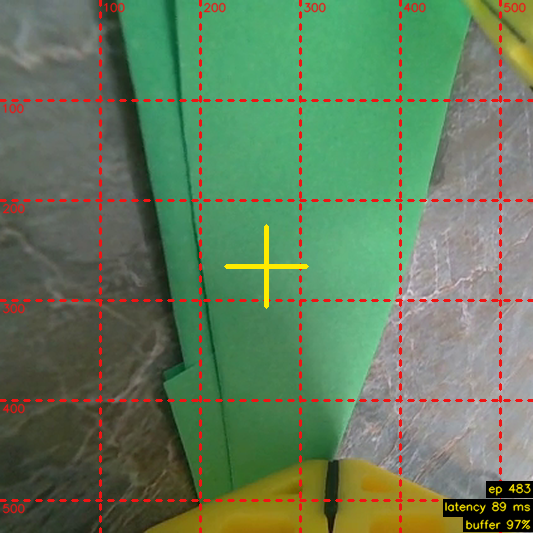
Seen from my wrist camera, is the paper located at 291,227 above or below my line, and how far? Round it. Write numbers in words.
up by five centimetres
